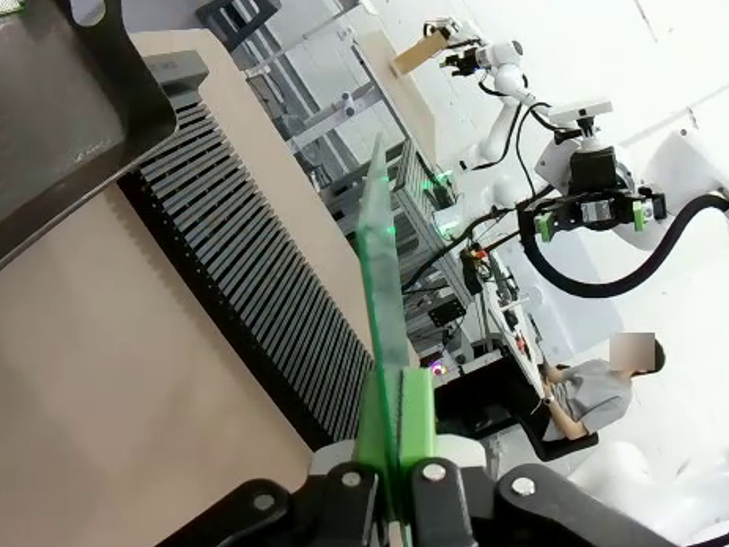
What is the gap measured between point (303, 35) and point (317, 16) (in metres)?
0.166

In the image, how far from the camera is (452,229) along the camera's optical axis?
240.0cm

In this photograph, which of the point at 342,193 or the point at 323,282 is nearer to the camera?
the point at 323,282

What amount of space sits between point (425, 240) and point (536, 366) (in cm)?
88.1

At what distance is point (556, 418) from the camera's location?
282.1cm

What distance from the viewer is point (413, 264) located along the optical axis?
2420mm

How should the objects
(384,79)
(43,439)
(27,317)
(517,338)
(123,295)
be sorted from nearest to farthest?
(43,439)
(27,317)
(123,295)
(384,79)
(517,338)

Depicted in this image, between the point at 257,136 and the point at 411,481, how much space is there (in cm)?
64.3

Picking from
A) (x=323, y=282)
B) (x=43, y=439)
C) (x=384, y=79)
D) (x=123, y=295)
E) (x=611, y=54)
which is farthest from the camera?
(x=611, y=54)

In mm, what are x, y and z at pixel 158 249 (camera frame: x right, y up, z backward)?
(-164, 18, -434)

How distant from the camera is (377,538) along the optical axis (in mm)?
98

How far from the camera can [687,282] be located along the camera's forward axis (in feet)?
13.346

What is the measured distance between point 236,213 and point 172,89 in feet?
0.446

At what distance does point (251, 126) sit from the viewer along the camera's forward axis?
0.689 metres

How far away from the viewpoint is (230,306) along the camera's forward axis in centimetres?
46.0

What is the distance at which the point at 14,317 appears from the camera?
0.921 feet

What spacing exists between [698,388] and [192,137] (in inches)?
139.87

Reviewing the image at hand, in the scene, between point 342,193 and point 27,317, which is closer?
point 27,317

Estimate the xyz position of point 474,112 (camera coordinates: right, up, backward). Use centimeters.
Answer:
(76.6, 110.2, -378.4)

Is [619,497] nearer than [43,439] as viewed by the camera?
No

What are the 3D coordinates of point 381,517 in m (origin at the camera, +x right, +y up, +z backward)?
(0.004, -0.048, -0.105)

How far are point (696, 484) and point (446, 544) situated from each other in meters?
0.765

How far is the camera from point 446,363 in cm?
286.3
